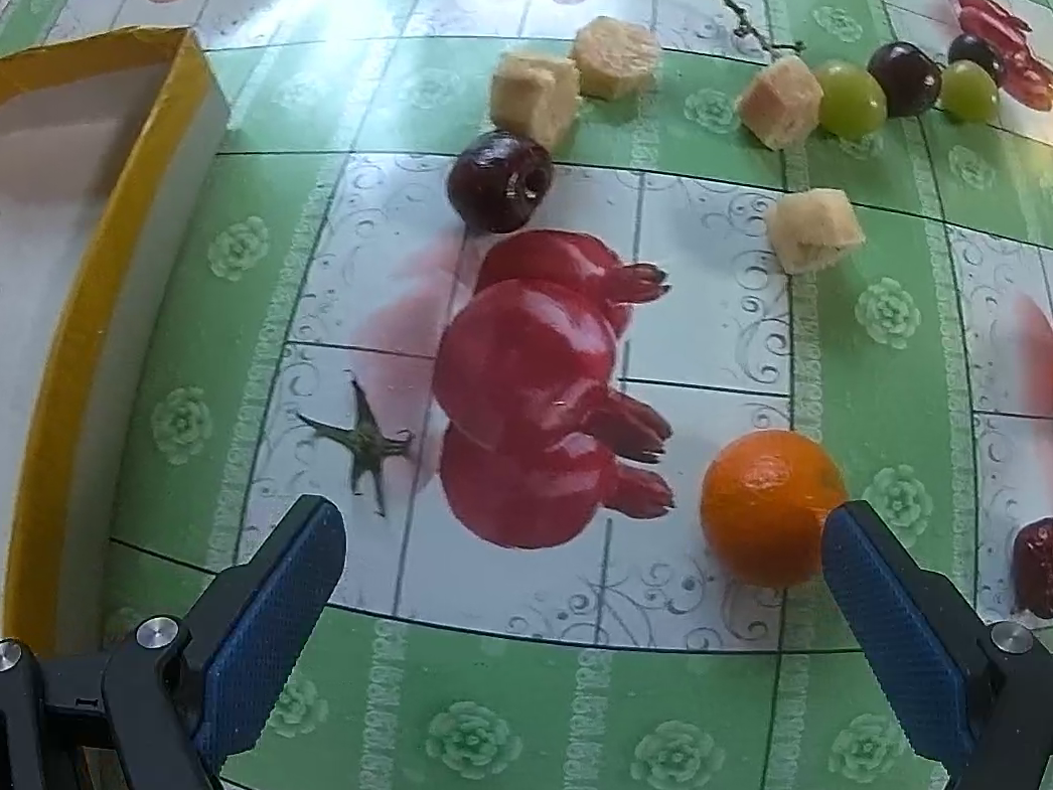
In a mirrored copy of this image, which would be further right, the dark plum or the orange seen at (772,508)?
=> The dark plum.
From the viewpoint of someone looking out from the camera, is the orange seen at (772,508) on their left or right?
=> Right.
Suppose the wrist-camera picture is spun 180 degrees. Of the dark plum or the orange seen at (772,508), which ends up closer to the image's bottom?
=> The dark plum.
